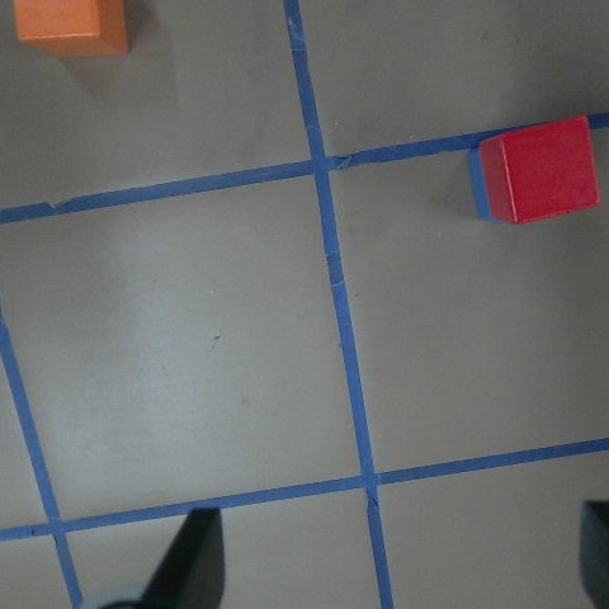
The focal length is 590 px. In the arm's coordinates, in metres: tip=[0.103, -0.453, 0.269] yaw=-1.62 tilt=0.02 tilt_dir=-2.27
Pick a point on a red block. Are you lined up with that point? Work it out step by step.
Red block: at (539, 169)
Going straight down, the gripper lands at: (365, 337)
Offset right in the picture ≈ 0.095 m
Offset up in the picture ≈ 0.108 m
Picture right, in the arm's axes = (cos(yaw), sin(yaw)) = (cos(-1.62), sin(-1.62)) = (-0.049, -0.999)
Picture up, in the arm's axes = (-sin(yaw), cos(yaw)) = (0.999, -0.049)
Move = offset right * picture right + offset up * picture up = 0.095 * (-0.049, -0.999) + 0.108 * (0.999, -0.049) = (0.103, -0.100) m
New position = tip + move = (0.103, -0.453) + (0.103, -0.100) = (0.206, -0.553) m
Length of the move = sqrt(0.103^2 + (-0.100)^2) = 0.144 m
Lined up (within 0.02 m)? 0.144 >= 0.02, so no
